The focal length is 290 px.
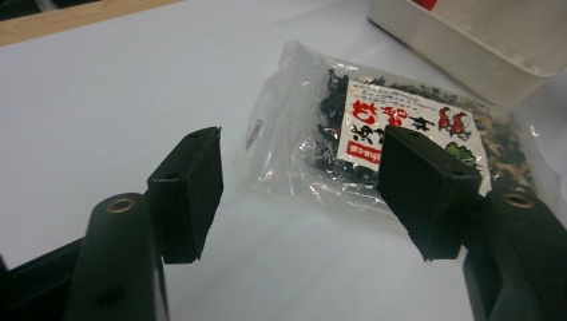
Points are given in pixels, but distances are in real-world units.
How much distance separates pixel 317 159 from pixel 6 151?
0.225 metres

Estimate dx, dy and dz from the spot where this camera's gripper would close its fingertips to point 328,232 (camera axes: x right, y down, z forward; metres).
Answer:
(0.027, 0.056, 0.100)

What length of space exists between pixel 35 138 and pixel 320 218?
0.221 m

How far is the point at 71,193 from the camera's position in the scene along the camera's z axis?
0.641ft

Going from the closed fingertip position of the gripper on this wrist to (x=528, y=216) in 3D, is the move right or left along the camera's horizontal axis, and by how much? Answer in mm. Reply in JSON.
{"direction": "right", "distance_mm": 51}

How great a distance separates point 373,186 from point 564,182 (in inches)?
8.21

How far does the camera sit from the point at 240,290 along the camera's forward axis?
177mm

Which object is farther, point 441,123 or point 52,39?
point 52,39

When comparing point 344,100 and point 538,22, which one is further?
point 538,22

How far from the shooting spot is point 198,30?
0.324 meters

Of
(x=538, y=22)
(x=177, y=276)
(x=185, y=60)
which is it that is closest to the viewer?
(x=177, y=276)

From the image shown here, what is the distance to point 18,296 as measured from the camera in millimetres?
60

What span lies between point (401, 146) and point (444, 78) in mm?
305

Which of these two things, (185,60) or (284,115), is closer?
(284,115)

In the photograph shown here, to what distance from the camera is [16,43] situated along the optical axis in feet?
0.878

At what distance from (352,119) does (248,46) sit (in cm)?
15.3

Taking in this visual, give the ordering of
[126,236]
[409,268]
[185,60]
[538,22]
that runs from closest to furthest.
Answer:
1. [126,236]
2. [409,268]
3. [185,60]
4. [538,22]

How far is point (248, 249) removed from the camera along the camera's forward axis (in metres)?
0.192

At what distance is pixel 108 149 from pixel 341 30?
30.0cm

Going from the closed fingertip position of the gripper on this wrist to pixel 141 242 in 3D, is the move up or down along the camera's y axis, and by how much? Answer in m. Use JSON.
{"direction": "down", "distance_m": 0.022}

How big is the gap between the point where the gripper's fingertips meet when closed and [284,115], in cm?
15.0

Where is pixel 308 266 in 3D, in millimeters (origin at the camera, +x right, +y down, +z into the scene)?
(16, 70, 192)

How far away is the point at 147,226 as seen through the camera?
0.064m

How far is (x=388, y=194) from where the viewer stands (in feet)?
0.336

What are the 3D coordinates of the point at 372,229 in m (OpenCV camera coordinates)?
(0.066, 0.051, 0.215)

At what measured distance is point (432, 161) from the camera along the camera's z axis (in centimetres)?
8.1

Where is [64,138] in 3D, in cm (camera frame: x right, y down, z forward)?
(-16.6, -1.7, 21.9)
